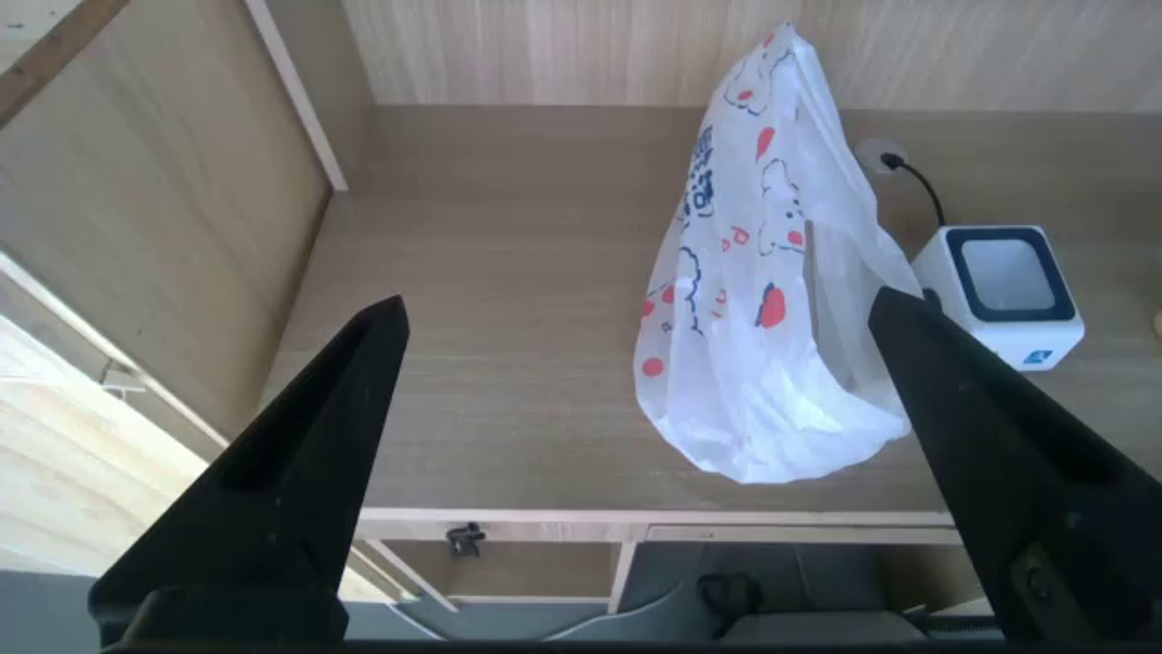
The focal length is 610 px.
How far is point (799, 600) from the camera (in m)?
1.078
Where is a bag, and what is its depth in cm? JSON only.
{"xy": [772, 402], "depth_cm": 38.3}
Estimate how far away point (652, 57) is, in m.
0.647
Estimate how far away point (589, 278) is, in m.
0.561
